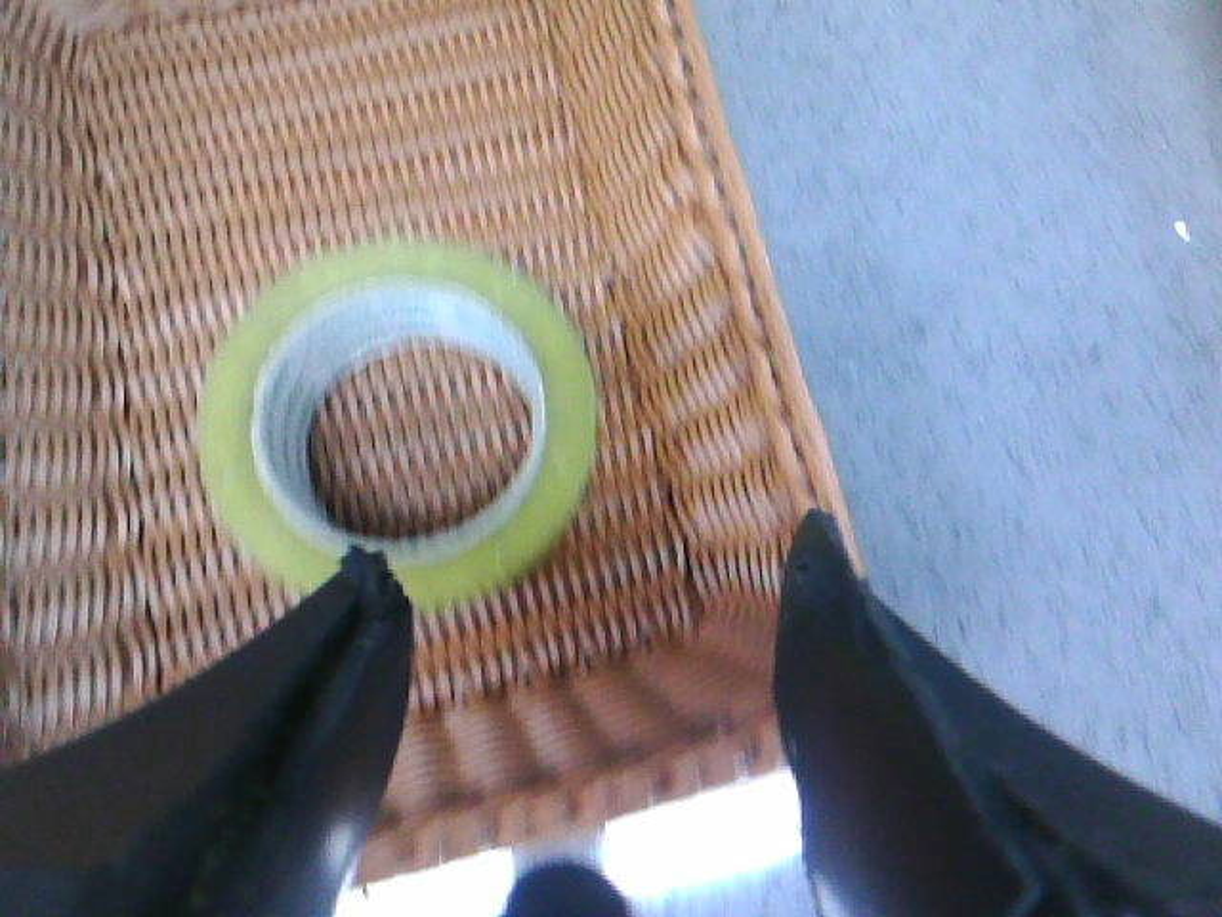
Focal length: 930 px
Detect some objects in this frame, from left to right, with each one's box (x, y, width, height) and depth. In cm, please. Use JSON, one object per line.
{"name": "brown wicker basket", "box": [0, 0, 846, 877], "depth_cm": 33.9}
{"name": "green tape roll", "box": [199, 243, 399, 366], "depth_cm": 27.4}

